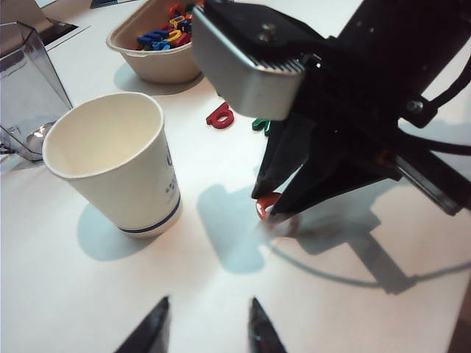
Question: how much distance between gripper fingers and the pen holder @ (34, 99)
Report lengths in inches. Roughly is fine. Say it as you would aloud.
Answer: ten inches

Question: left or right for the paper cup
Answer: left

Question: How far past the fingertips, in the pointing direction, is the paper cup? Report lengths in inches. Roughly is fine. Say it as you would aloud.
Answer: six inches

